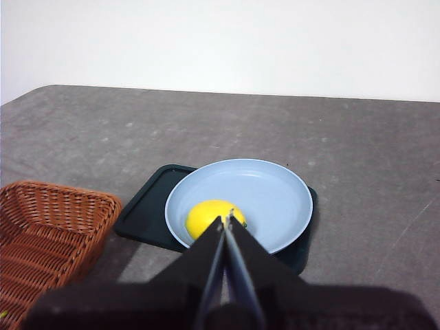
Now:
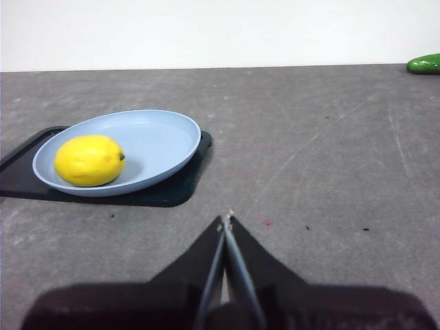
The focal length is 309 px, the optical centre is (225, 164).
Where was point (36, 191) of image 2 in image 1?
[167, 241]
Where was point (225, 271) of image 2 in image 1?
on the gripper
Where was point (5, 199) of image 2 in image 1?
[140, 244]
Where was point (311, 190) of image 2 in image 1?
[428, 280]
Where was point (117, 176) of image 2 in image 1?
hidden
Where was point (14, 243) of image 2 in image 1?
hidden
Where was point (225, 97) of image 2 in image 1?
[324, 140]
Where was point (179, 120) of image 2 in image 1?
[287, 177]
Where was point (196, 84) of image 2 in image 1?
[292, 119]
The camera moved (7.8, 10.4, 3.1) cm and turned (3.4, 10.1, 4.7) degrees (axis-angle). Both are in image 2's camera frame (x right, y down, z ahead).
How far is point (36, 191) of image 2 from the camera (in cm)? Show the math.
Match in image 1: (167, 241)
Lens distortion: small
Corrected for the turn = (167, 241) rotated by (-3.4, -10.1, -4.7) degrees = (114, 272)
Disparity in y = 272 - 191 = 81 px
Pixels from centre = 272 - 164 = 108 px
Depth = (focal length · move down - pixels from centre · move ahead) / disparity = (309 · 10.4 - 108 · 3.1) / 81 = (3213.6 - 334.8) / 81 = 2878.8 / 81 = 35.5 cm
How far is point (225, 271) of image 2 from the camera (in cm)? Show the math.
Match in image 1: it moves with the camera, so can't triangulate
Depth by eye ≈ 12.0 cm
